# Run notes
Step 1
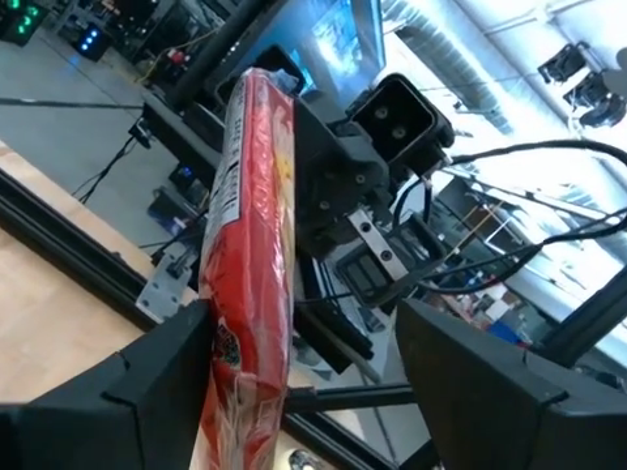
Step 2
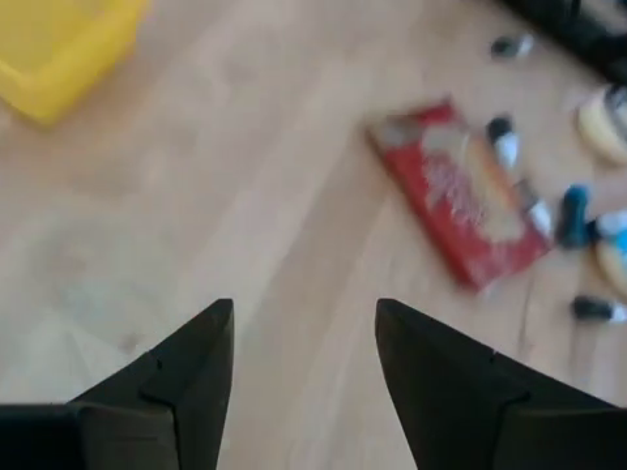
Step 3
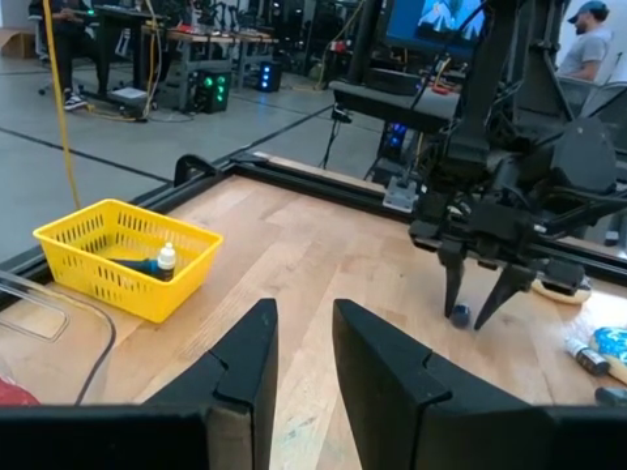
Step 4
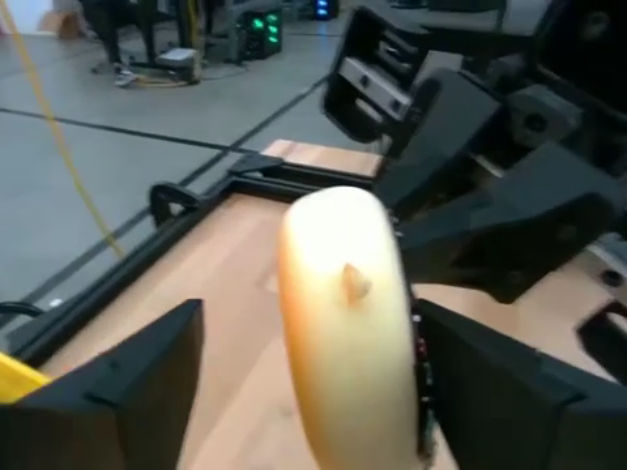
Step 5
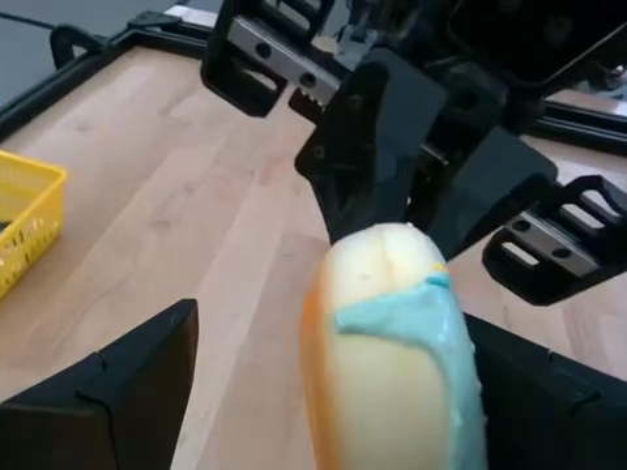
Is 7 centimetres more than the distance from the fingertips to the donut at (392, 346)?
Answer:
Yes.
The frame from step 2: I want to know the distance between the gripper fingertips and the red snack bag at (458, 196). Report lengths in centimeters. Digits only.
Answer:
26.7
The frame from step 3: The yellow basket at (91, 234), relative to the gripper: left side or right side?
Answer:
left
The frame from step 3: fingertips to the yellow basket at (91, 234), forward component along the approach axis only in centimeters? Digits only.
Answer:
34.2
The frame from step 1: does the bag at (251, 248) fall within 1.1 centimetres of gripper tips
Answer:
No.
